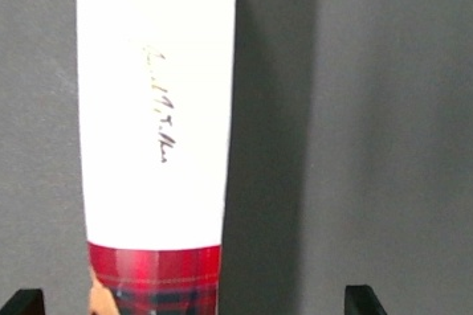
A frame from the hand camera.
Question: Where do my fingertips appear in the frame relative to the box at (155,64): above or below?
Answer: Below.

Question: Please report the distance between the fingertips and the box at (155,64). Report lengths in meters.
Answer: About 0.077 m.

